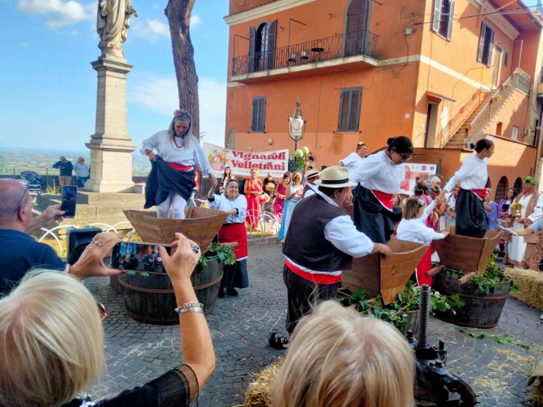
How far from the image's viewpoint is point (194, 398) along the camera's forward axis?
1.44 m

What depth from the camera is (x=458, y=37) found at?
1689 cm

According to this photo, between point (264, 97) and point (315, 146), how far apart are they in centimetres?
418

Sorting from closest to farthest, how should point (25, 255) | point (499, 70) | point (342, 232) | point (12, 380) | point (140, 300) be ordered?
point (12, 380), point (25, 255), point (342, 232), point (140, 300), point (499, 70)

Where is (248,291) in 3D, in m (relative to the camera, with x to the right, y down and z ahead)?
(-0.38, 1.47, 6.38)

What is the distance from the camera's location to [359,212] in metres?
4.55

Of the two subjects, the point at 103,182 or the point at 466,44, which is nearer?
the point at 103,182

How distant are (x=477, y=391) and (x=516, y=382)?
591mm

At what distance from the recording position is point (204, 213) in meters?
5.38

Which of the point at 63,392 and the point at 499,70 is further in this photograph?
the point at 499,70

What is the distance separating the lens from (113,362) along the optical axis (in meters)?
3.87

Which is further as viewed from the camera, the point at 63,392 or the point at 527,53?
the point at 527,53

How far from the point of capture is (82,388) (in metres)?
1.21

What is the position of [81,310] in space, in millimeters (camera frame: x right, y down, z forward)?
(-599, 337, 1202)

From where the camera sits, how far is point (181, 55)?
1208 cm

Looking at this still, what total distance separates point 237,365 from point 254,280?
3070mm

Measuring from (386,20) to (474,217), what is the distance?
13.1 meters

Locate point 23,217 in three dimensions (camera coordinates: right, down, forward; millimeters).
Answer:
(-1516, 86, 2328)

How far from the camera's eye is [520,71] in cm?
1966

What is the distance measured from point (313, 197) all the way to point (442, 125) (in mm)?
15576

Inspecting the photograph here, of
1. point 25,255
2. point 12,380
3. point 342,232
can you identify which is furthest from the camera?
point 342,232

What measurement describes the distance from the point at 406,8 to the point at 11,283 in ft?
55.3

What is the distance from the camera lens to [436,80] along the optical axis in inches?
631
